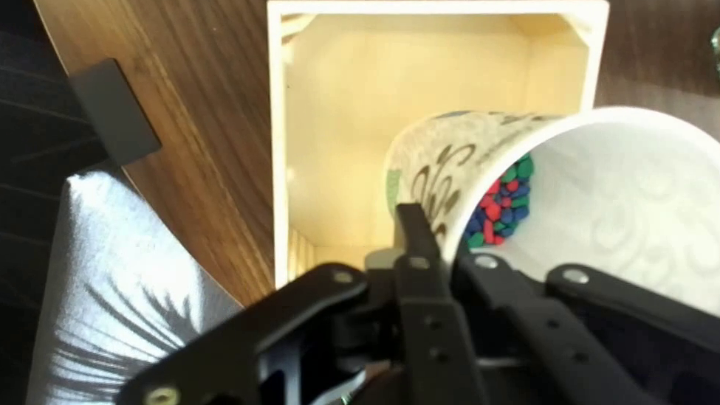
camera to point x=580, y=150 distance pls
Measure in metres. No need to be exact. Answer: Maybe 0.19m.
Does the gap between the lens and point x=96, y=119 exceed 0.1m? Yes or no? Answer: yes
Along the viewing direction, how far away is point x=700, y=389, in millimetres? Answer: 105mm, roughly.
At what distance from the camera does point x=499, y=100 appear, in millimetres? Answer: 286mm.
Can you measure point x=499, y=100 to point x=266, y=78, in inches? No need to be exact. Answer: roughly 5in
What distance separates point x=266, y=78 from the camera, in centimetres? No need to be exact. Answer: 27cm or so.
